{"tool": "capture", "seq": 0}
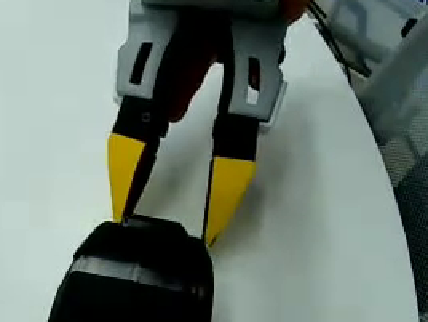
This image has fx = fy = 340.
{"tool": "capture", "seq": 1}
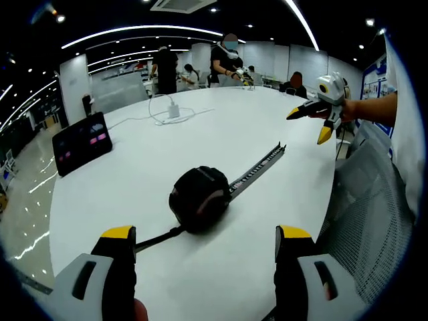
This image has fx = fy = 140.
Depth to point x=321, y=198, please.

9.1 inches

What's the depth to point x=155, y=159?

13.6 inches

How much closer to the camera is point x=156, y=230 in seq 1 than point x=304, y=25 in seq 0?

16.4 inches

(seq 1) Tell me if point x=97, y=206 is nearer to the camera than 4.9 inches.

nope

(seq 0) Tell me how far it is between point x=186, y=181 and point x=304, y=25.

20.3 inches

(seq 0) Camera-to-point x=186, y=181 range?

9.2 inches

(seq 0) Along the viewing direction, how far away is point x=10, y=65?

12.9 inches

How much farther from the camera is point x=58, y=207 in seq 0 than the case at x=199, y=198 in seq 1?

1.5 inches

